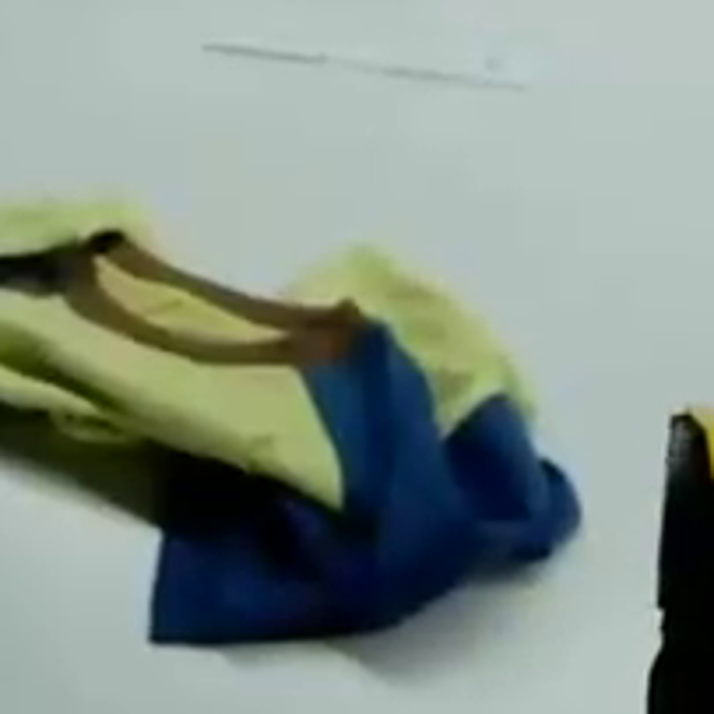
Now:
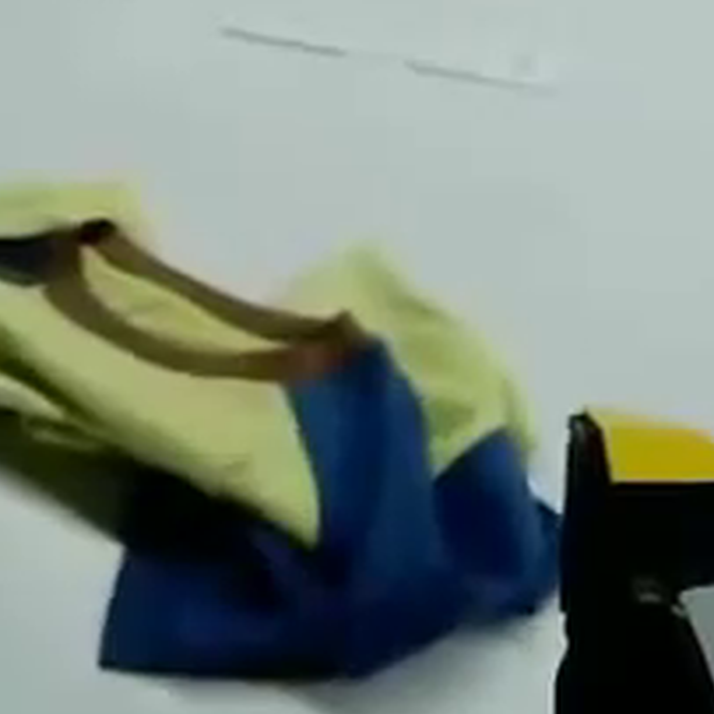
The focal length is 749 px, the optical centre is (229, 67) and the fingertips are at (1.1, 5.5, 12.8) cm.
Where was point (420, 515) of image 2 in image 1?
[433, 476]
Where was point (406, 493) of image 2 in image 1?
[418, 457]
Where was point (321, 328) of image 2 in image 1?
[327, 316]
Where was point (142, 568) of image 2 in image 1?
[182, 547]
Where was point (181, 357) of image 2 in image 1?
[200, 350]
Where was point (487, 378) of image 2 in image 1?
[485, 350]
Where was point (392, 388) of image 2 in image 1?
[397, 365]
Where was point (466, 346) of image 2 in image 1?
[464, 323]
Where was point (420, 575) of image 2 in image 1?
[437, 530]
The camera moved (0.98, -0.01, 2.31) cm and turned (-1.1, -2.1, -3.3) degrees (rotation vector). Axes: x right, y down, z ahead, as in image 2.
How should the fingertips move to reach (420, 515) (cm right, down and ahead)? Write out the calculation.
Match in image 1: (433, 476)
Lens distortion: too large to triangulate
Estimated depth ≈ 17.1 cm
Right of the camera ≈ 5.1 cm
Down from the camera ≈ 12.0 cm
From the fingertips = (right, down, depth) − fingertips = (5.1, 12.0, 17.1) − (1.1, 5.5, 12.8) = (4.0, 6.5, 4.3) cm
Would the fingertips close on that exact spot? no
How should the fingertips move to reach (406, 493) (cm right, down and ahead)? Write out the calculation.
Match in image 1: (418, 457)
Lens distortion: too large to triangulate
Estimated depth ≈ 17.8 cm
Right of the camera ≈ 4.9 cm
Down from the camera ≈ 11.7 cm
From the fingertips = (right, down, depth) − fingertips = (4.9, 11.7, 17.8) − (1.1, 5.5, 12.8) = (3.8, 6.2, 5.0) cm
Would the fingertips close on that exact spot? no
